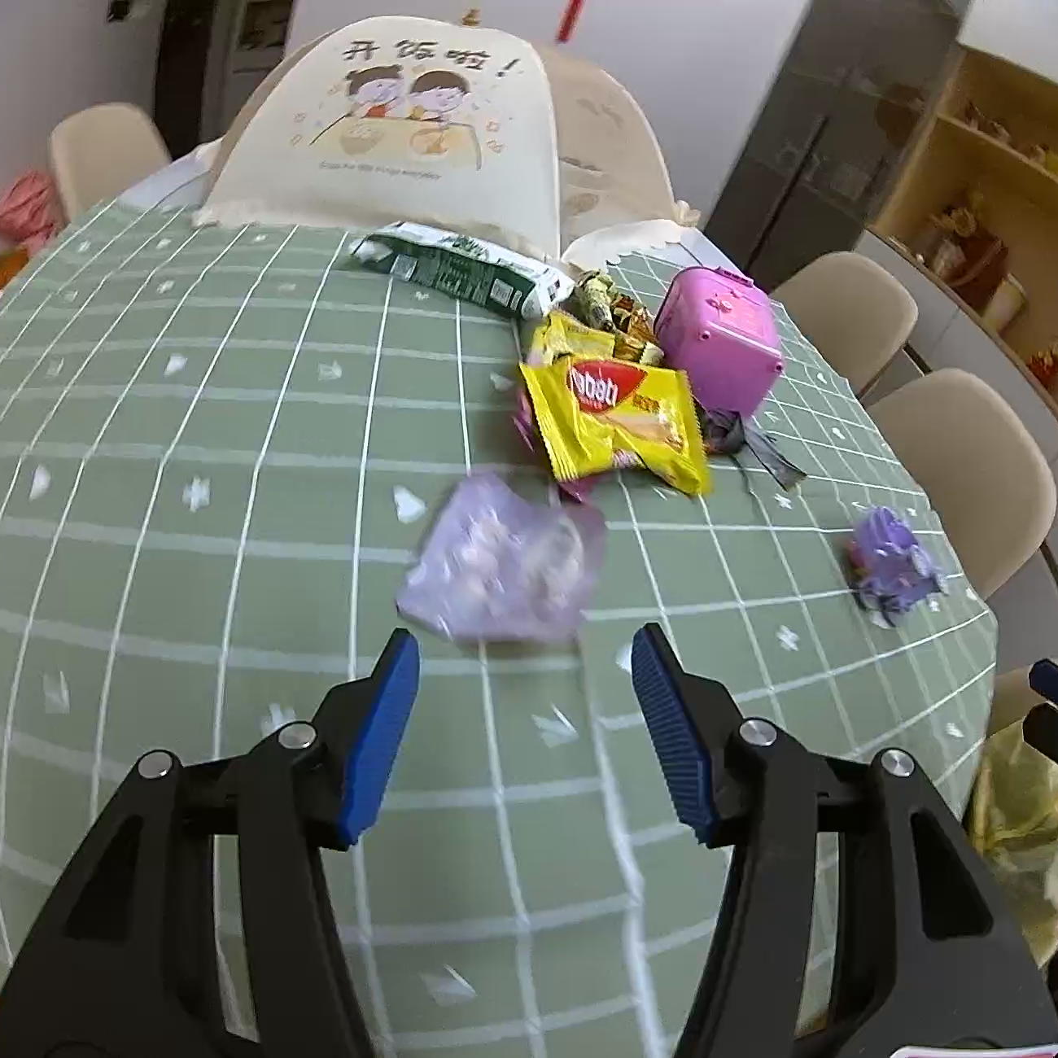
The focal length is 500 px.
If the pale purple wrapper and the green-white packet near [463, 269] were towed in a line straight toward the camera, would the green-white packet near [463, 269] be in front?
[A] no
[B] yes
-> A
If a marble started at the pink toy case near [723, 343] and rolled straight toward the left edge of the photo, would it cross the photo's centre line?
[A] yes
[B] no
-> A
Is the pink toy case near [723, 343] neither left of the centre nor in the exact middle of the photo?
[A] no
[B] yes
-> B
